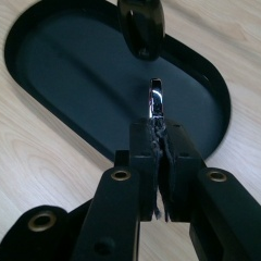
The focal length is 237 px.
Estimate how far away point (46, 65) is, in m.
0.311
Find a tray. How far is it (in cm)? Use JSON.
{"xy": [69, 70], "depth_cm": 30.6}
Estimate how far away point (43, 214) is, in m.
0.061
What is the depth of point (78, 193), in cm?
25.6
